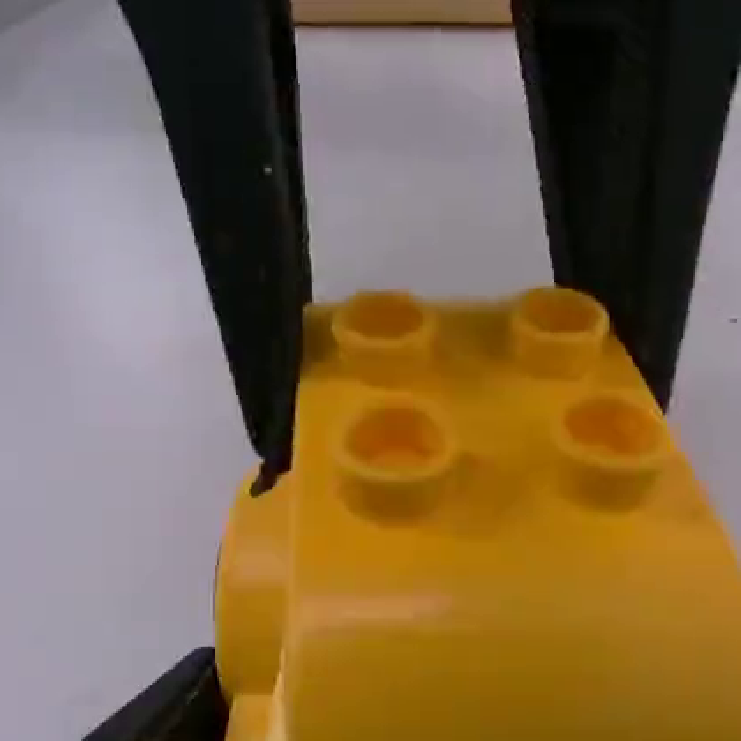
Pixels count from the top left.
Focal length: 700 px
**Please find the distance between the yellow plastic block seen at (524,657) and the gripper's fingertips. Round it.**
About 5 cm

